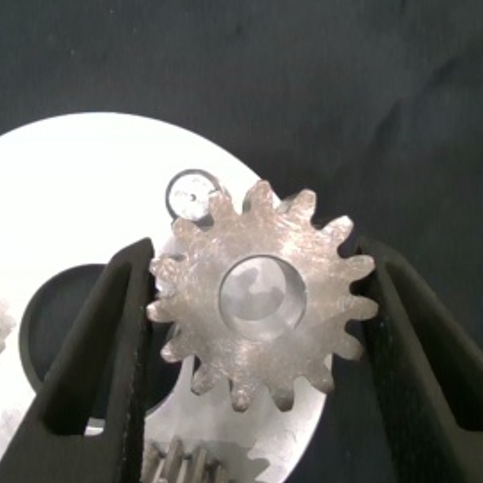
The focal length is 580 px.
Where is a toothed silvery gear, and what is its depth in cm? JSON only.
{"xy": [259, 303], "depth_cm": 10.4}
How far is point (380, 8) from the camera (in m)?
0.162
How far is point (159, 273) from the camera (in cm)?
10.1
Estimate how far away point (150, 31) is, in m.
0.168
